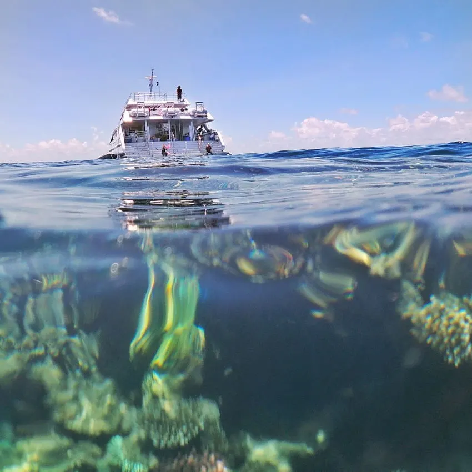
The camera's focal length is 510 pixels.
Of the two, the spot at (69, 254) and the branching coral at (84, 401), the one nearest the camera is the branching coral at (84, 401).
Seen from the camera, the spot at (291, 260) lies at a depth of 2.20 m.
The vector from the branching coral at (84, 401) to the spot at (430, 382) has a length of 1.26 m.
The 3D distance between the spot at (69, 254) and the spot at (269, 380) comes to 1.05 m.
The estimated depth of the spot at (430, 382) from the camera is 1.88 m.
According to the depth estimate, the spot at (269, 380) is 1.86 m from the camera.
